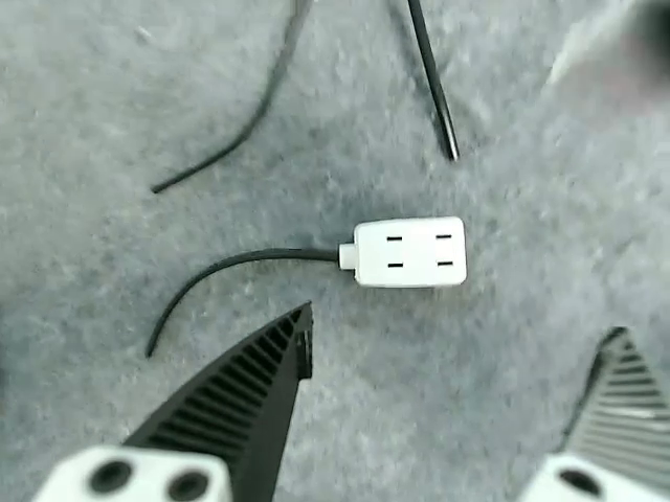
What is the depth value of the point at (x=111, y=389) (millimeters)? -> 251 mm.
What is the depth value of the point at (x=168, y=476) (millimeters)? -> 63 mm.
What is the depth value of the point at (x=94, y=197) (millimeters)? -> 251 mm.
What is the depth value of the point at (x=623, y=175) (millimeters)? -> 212 mm.
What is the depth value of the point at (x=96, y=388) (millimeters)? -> 252 mm.
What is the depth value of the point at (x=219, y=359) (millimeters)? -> 99 mm.
